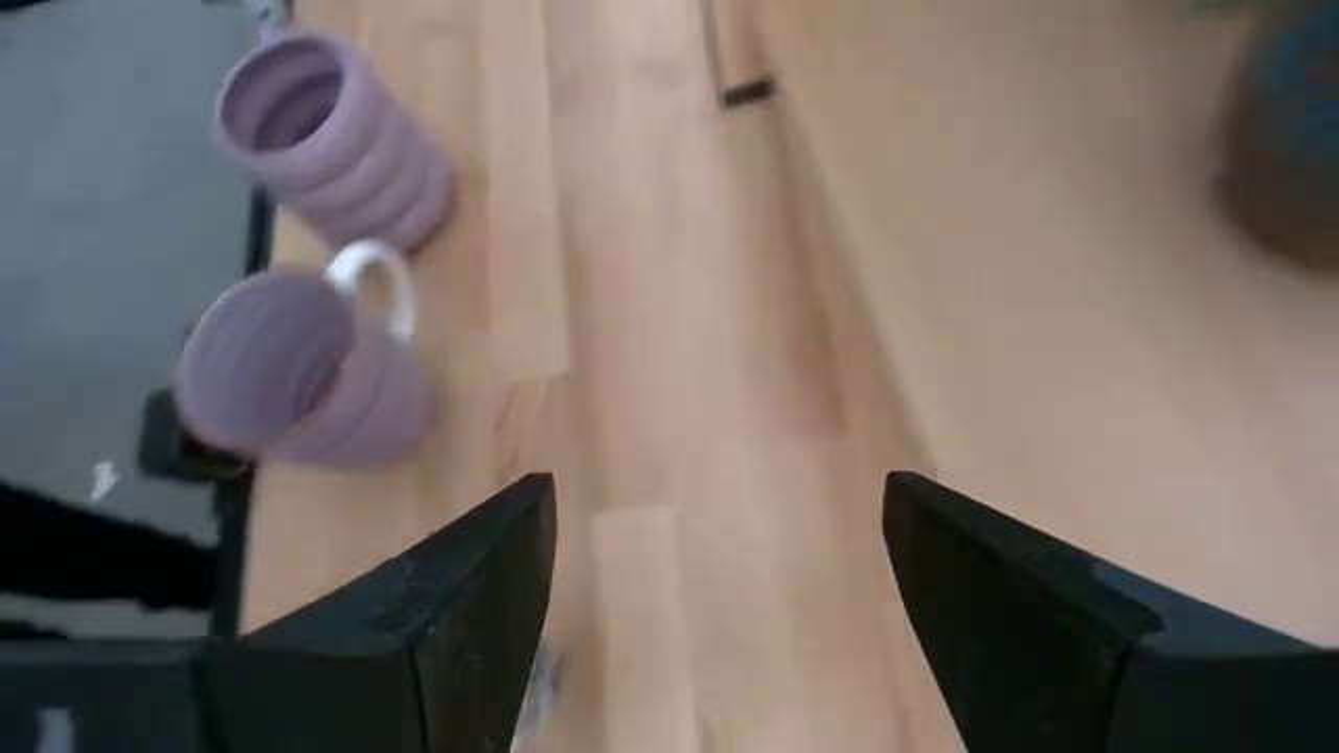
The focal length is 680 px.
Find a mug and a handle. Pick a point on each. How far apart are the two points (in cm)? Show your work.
Mug: at (304, 383), depth ≈ 35.4 cm
Handle: at (369, 252), depth ≈ 32.6 cm
Offset in the image plane ≈ 7.9 cm
Depth offset = 35.4 − 32.6 = 2.8 cm
Distance = √(offset in the image plane² + depth offset²) = √(7.9² + 2.8²) = 8.4 cm
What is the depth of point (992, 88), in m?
0.220
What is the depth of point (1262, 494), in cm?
17.0
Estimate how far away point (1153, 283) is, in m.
0.191
